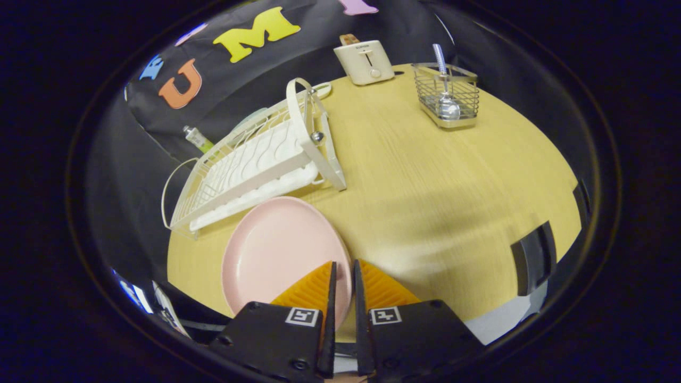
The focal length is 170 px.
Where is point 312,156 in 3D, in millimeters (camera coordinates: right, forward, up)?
(-30, 151, 41)

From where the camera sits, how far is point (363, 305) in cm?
7.5

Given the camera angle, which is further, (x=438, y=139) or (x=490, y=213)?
(x=438, y=139)

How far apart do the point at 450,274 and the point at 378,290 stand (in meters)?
0.067

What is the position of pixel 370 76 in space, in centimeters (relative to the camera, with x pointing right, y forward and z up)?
(6.7, 34.5, 36.4)

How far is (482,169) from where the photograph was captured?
0.152m

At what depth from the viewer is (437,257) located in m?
0.120

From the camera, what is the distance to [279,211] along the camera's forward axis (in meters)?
0.198

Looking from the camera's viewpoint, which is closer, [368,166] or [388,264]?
[388,264]

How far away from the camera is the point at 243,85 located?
50.1 centimetres

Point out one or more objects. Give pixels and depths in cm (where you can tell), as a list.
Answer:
- wooden table (425, 175): 17.4 cm
- cream toaster (364, 63)
- dish rack (255, 159): 32.2 cm
- small tube (197, 139)
- wire basket (447, 96)
- pink plate (279, 250): 17.8 cm

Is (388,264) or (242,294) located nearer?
(388,264)

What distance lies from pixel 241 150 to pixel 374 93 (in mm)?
388

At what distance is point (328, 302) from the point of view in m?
0.079

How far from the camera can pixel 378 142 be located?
0.235 metres

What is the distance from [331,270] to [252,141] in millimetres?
412

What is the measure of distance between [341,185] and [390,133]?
129 millimetres

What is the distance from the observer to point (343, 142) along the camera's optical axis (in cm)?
26.1
